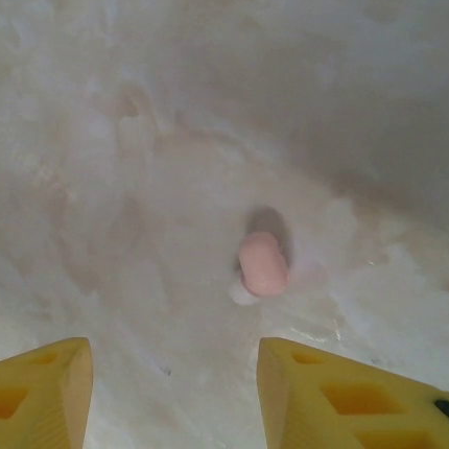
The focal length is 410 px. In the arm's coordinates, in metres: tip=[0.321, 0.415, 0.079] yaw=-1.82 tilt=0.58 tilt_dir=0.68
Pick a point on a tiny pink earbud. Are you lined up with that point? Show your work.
Tiny pink earbud: pixel (263, 263)
Going straight down, the gripper lands at: (247, 288)
Error right in the picture ≈ 0.006 m
Error up in the picture ≈ 0.010 m
Picture right, in the arm's axes = (cos(yaw), sin(yaw)) = (cos(-1.82), sin(-1.82)) = (-0.247, -0.969)
Picture up, in the arm's axes = (-sin(yaw), cos(yaw)) = (0.969, -0.247)
Move = error right × picture right + error up × picture up = 0.006 × (-0.247, -0.969) + 0.010 × (0.969, -0.247) = (0.008, -0.008) m
Target = tip + move = (0.321, 0.415) + (0.008, -0.008) = (0.329, 0.407) m
Length of the move = √(0.008² + (-0.008)²) = 0.011 m
Lined up (within 0.02 m)? 0.011 < 0.02, so yes
